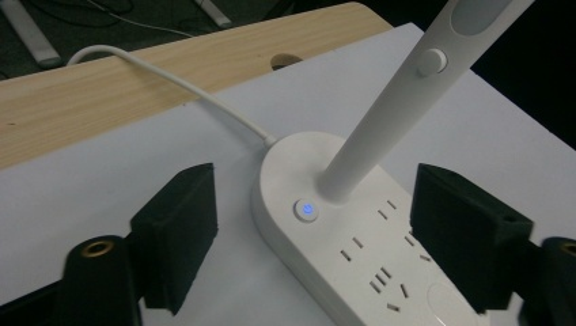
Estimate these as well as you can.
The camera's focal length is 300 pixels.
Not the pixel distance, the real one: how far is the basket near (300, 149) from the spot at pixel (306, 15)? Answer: not in view
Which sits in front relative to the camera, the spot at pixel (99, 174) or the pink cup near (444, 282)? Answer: can't see any pink cup
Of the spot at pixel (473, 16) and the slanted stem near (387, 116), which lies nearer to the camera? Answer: the spot at pixel (473, 16)
